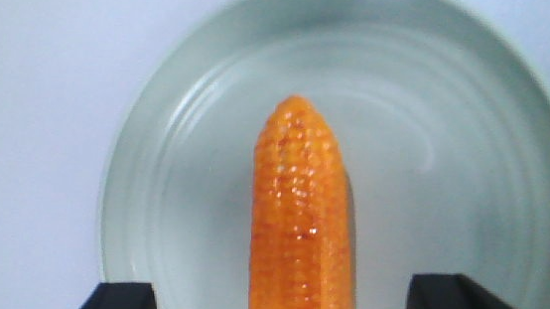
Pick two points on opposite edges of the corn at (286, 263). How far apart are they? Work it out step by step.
Real size ≈ 4.0 cm
Endpoints: (250, 263), (353, 263)
Apparent size = 353 − 250 = 103 px
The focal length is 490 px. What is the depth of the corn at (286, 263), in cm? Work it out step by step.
Distance from the camera = focal length × real size ÷ apparent size = 490 × 4.0 ÷ 103 = 19.0 cm
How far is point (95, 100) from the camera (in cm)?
27.9
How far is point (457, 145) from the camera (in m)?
0.202
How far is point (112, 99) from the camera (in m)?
0.275
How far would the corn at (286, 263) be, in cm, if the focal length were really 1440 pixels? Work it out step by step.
Distance from the camera = focal length × real size ÷ apparent size = 1440 × 4.0 ÷ 103 = 55.9 cm
